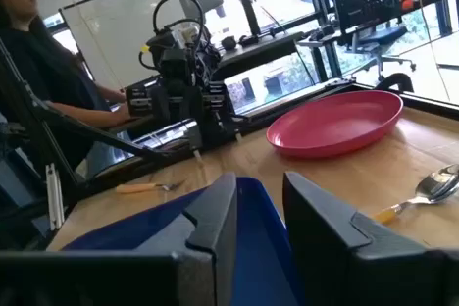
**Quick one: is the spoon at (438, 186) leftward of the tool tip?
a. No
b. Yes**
a

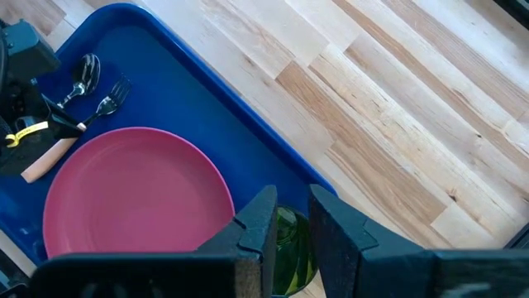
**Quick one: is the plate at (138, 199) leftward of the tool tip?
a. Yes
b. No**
a

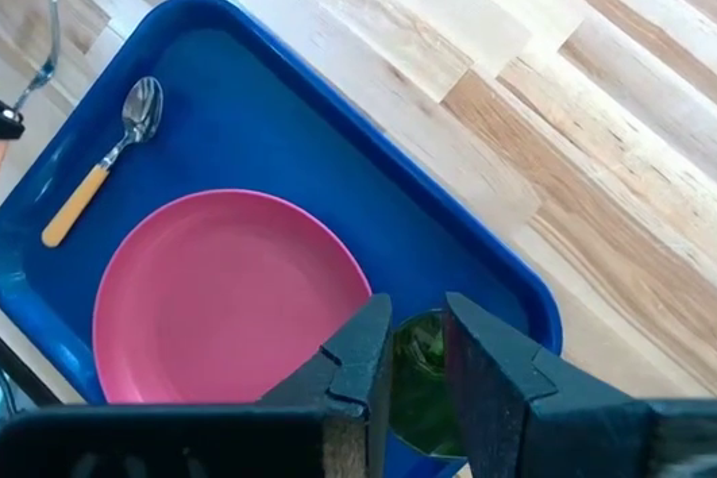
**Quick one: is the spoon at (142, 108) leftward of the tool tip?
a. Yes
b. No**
a

